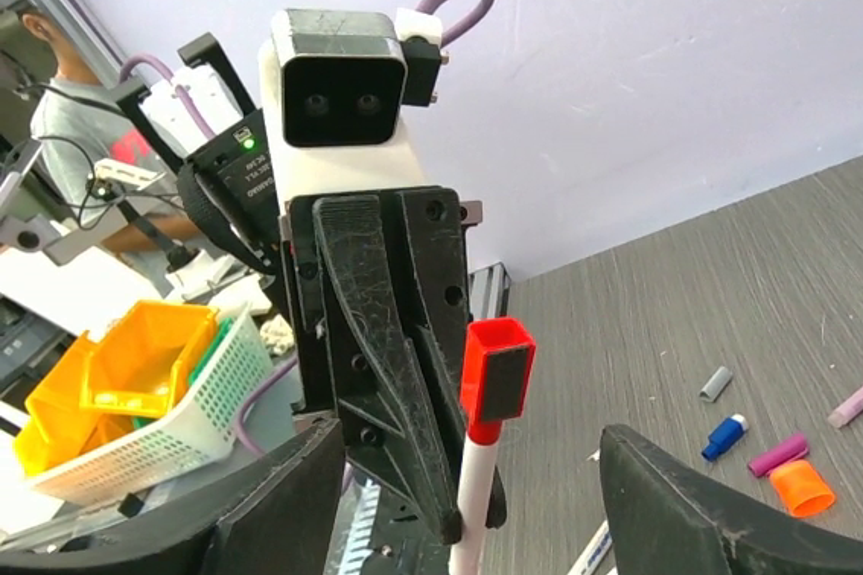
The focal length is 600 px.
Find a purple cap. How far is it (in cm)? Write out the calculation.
Position in the image: (793, 449)
Edge pixels: (750, 469), (806, 441)
Apparent size = sqrt((806 - 750)**2 + (469 - 441)**2) = 63 px
Actual size ~ 4.1 cm
Depth = focal length * actual size / apparent size = 600 * 4.1 / 63 = 39.0 cm
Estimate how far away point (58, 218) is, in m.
0.79
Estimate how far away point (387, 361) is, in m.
0.20
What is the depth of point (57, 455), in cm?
75.1
